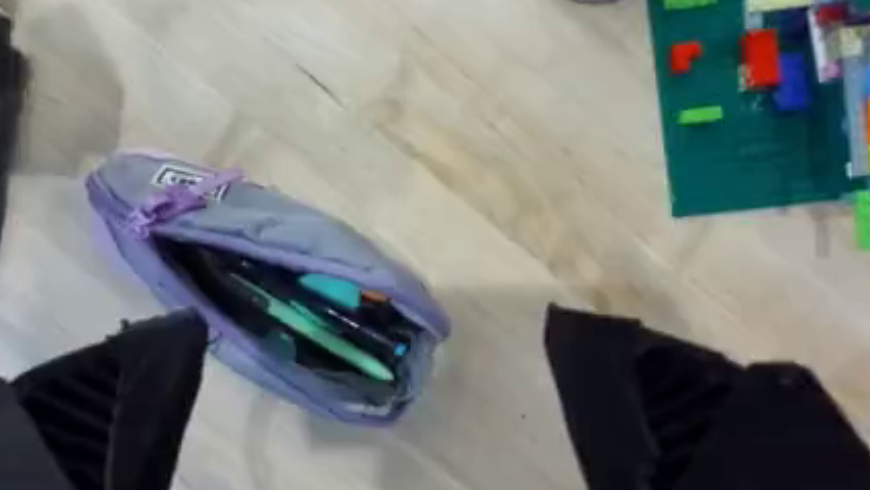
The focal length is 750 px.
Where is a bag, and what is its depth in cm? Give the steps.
Pixel: (317, 290)
Edge pixels: (89, 180), (428, 377)
Span in pixels = sqrt((428 - 89)**2 + (377 - 180)**2) = 392 px
Physical span ~ 21.3 cm
Depth = focal length * physical span / span in pixels = 750 * 21.3 / 392 = 40.8 cm
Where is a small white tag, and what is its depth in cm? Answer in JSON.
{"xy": [172, 176], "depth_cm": 41.1}
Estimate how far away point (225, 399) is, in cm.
46.5
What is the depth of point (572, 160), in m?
0.467
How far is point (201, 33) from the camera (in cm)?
46.9
